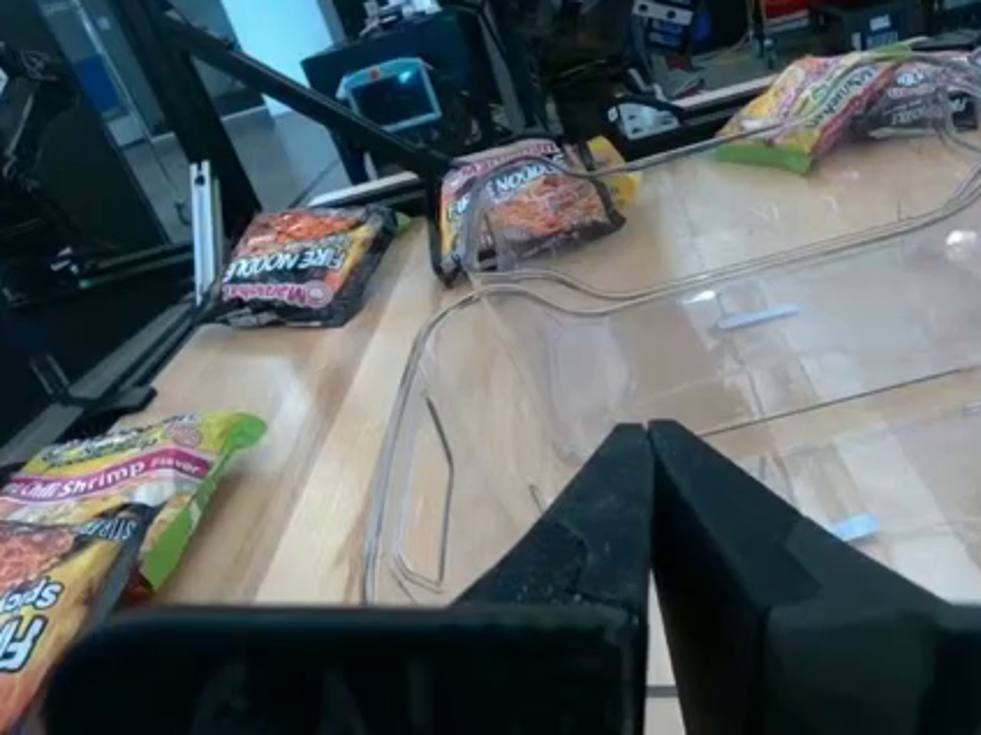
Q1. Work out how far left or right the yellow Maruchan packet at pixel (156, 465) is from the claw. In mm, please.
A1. 221 millimetres to the left, approximately.

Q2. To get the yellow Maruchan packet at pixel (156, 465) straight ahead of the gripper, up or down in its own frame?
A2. Go down.

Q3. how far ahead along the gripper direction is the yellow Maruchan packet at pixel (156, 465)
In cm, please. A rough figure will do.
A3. That'd be 23 centimetres.

